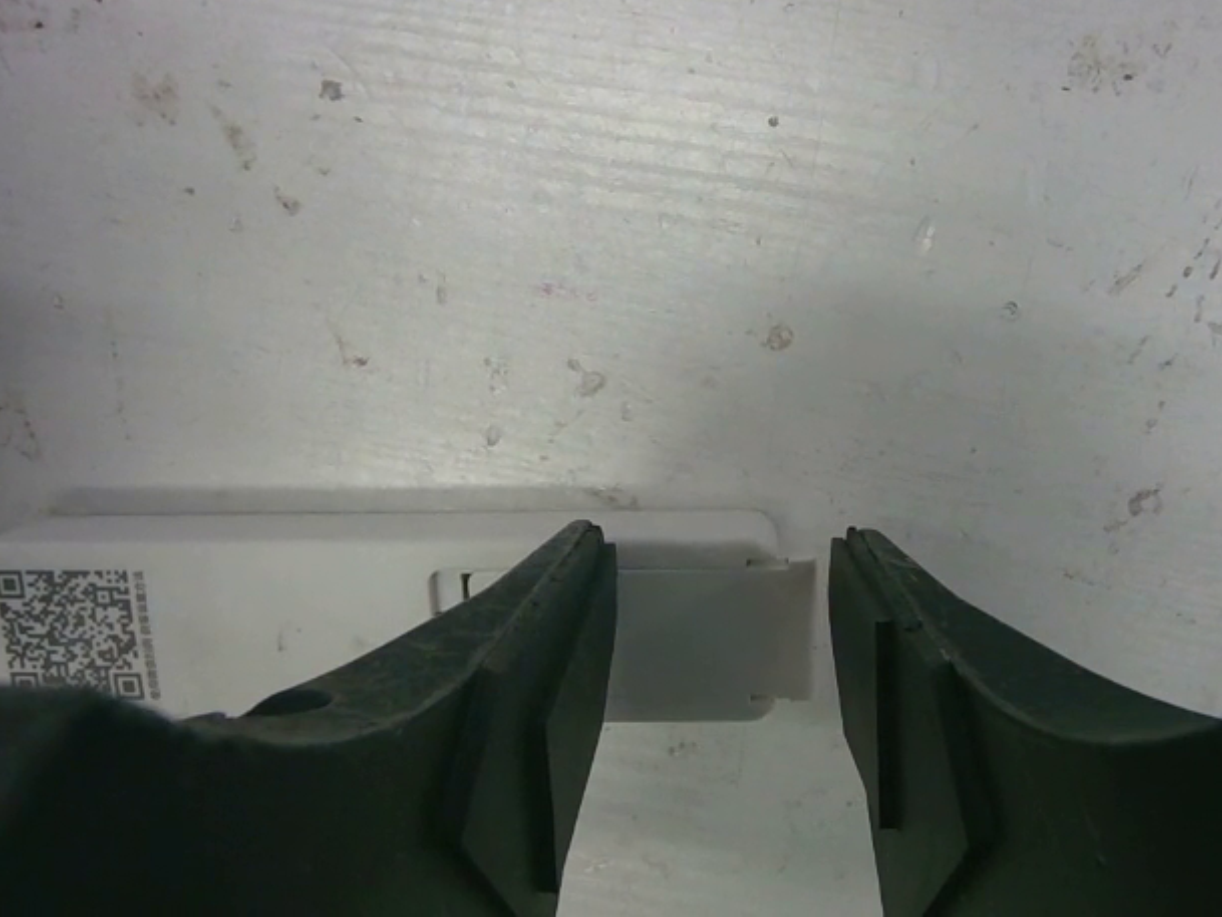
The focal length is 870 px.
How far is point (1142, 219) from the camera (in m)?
0.159
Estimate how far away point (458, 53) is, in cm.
15.7
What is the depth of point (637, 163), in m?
0.160
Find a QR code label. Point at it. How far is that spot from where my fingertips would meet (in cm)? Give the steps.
Where the fingertips would meet: pixel (720, 541), depth ~ 14.9 cm
QR code label: pixel (73, 610), depth ~ 15.6 cm
Forward = object depth - fingertip depth = 15.6 - 14.9 = 0.7 cm
Right of the fingertips ~ -11.8 cm
Down from the fingertips ~ 1.4 cm
Total distance = sqrt(forward**2 + right**2 + down**2) = sqrt(0.7**2 + (-11.8)**2 + 1.4**2) = 11.9 cm
